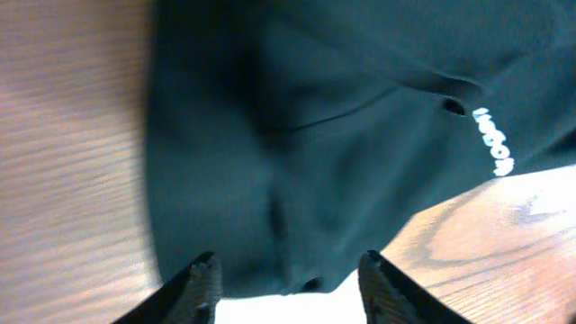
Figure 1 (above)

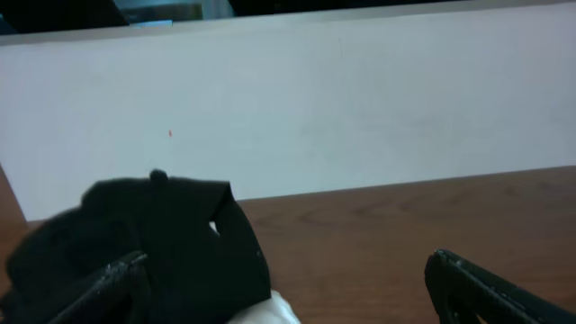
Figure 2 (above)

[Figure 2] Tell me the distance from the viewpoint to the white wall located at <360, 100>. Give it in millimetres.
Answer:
608 mm
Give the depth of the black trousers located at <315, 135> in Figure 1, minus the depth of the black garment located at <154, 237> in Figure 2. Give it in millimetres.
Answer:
-72 mm
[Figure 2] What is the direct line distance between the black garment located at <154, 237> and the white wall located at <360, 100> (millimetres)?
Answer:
489 mm
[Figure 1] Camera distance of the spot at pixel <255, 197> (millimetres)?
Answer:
168 mm
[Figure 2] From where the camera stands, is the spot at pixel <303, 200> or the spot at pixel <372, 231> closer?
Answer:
The spot at pixel <372, 231>
